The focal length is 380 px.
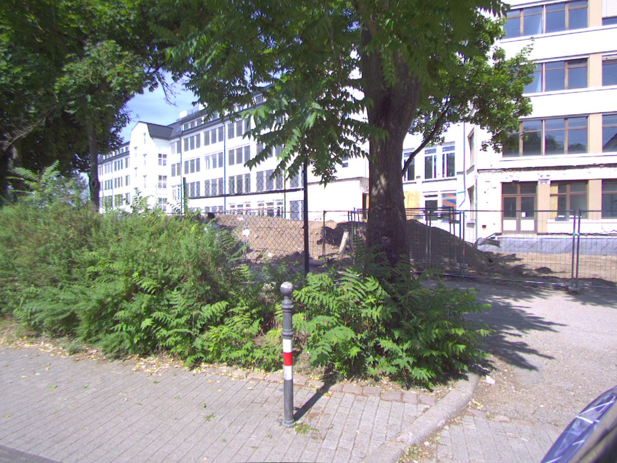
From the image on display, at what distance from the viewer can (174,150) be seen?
6807 cm

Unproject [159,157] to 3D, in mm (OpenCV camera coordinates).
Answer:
(-27418, -12992, 68286)

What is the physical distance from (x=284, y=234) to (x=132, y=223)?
452 inches

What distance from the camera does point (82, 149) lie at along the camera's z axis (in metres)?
13.8

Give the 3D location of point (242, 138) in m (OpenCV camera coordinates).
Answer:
(-0.62, -0.83, 3.53)

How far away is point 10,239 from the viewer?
17.9 feet

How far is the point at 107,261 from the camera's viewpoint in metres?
4.61

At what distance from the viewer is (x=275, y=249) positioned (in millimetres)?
16143

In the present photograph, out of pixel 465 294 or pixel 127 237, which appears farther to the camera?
pixel 465 294

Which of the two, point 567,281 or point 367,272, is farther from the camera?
point 567,281

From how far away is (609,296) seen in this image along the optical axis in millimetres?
9471

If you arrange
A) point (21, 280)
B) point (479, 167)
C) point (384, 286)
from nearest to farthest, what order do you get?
1. point (21, 280)
2. point (384, 286)
3. point (479, 167)

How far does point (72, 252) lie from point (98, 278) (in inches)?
25.5

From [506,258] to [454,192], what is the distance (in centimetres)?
2393

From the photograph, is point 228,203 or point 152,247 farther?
point 228,203

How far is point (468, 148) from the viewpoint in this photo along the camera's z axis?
33.2 meters

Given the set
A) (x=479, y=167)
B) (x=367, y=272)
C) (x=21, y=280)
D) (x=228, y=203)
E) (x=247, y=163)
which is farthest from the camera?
(x=228, y=203)

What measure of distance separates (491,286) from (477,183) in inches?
827

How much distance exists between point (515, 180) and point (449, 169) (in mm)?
14784

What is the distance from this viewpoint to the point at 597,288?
1037 cm

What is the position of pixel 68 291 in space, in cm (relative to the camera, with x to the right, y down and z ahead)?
(-289, 70, 441)

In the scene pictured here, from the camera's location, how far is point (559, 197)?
27353mm

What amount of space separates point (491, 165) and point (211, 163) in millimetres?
43705
